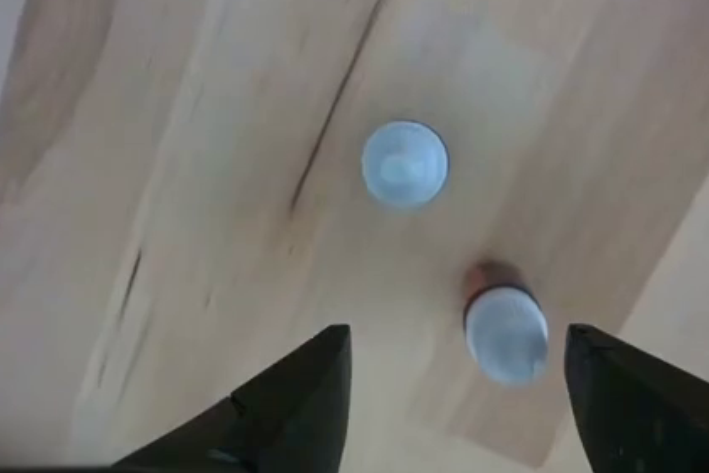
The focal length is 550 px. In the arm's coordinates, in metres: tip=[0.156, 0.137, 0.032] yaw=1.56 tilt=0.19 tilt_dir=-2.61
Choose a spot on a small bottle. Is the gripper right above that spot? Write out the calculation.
Small bottle: at (506, 322)
Going straight down, the gripper lands at: (471, 347)
Gap right in the image ≈ 0.007 m
Gap up in the image ≈ 0.005 m
Image right, in the arm's axes = (cos(yaw), sin(yaw)) = (cos(1.56), sin(1.56)) = (0.011, 1.000)
Image up, in the arm's axes = (-sin(yaw), cos(yaw)) = (-1.000, 0.011)
Move = gap right × image right + gap up × image up = 0.007 × (0.011, 1.000) + 0.005 × (-1.000, 0.011) = (-0.005, 0.007) m
New position = tip + move = (0.156, 0.137) + (-0.005, 0.007) = (0.151, 0.144) m
Length of the move = √((-0.005)² + 0.007²) = 0.009 m
Lined up (within 0.02 m)? 0.009 < 0.02, so yes
